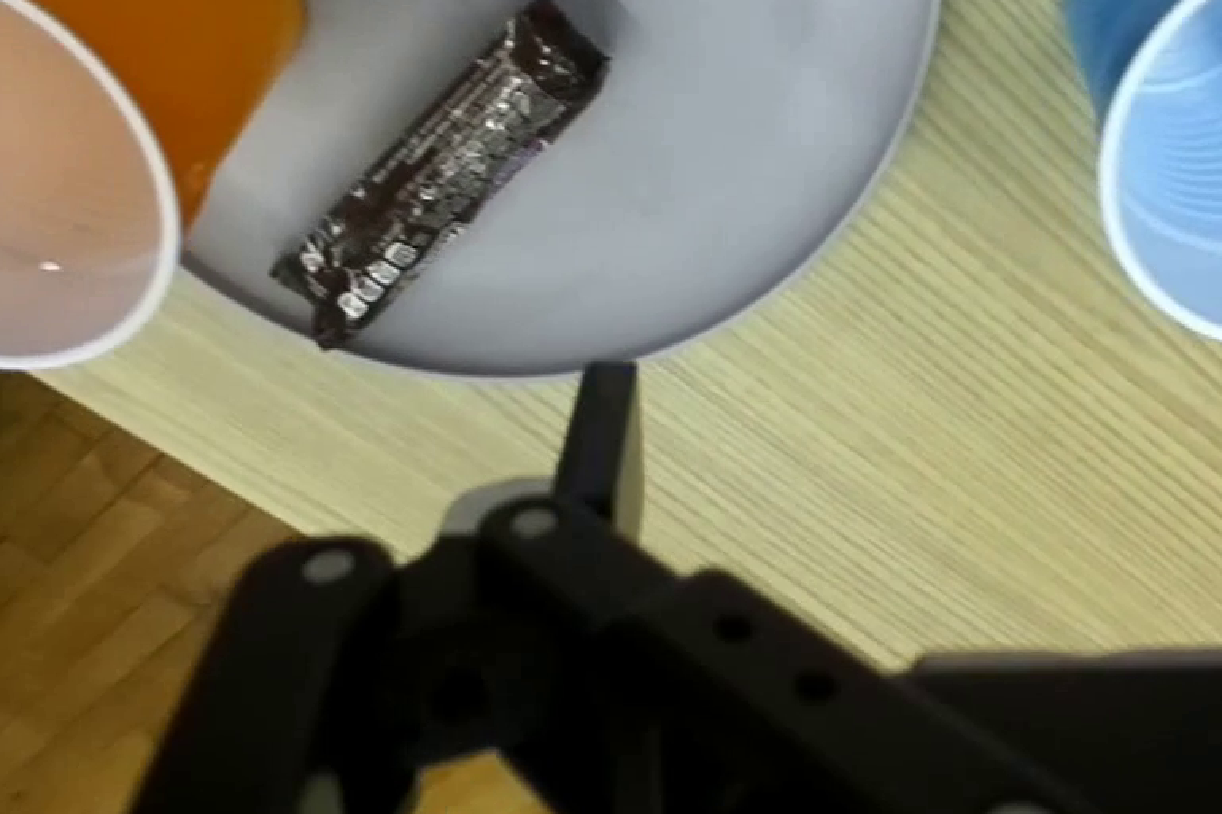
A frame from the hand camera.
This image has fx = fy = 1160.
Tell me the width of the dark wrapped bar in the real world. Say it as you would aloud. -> thirty millimetres
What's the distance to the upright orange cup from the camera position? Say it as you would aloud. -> two hundred sixty-two millimetres
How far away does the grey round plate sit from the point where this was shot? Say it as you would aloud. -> three hundred thirty-nine millimetres
